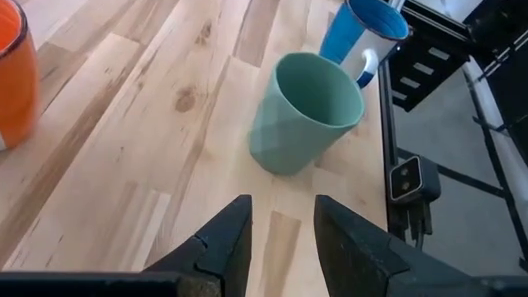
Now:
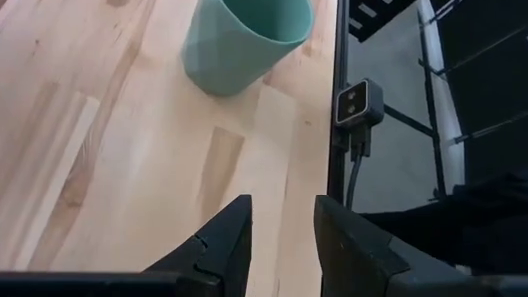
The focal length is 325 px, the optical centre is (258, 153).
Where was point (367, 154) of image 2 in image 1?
[429, 232]
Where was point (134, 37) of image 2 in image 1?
[198, 136]
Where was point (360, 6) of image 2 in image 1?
[402, 79]
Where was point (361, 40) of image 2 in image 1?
[408, 110]
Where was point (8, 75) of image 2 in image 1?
[99, 179]
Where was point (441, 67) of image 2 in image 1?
[500, 123]
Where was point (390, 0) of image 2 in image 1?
[431, 71]
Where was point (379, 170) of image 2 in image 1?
[448, 238]
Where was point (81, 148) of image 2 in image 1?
[155, 240]
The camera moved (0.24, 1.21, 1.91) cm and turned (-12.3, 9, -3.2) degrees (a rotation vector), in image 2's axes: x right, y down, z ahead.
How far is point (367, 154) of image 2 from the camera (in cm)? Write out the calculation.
Match in image 1: (429, 232)
Lens distortion: small
With the camera's turn undone = (429, 232) rotated by (12.3, -9, 3.2) degrees = (362, 165)
Disparity in y = 165 - 154 = 11 px
Pixels from centre = 165 - 153 = 12 px
Depth = (focal length · move down - pixels from centre · move ahead) / disparity = (325 · 1.21 - 12 · 1.91) / 11 = (393.25 - 22.92) / 11 = 370.33 / 11 = 33.7 cm
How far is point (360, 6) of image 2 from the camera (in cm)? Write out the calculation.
Match in image 1: (402, 79)
Lens distortion: small
With the camera's turn undone = (402, 79) rotated by (12.3, -9, 3.2) degrees = (358, 14)
Disparity in y = 14 - 6 = 8 px, too small to triangulate
Depth ≈ 70.5 cm
